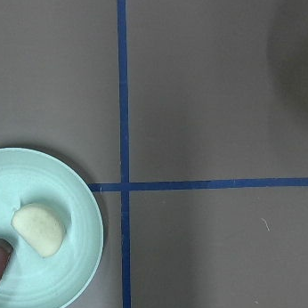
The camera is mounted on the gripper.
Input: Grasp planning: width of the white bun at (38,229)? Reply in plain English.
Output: The true width of the white bun at (38,229) is 4.2cm.
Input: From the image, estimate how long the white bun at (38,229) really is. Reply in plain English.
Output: Based on the photo, the length of the white bun at (38,229) is estimated at 6.2cm.
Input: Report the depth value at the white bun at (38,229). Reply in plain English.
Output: The white bun at (38,229) has a depth from the camera of 44.7cm.
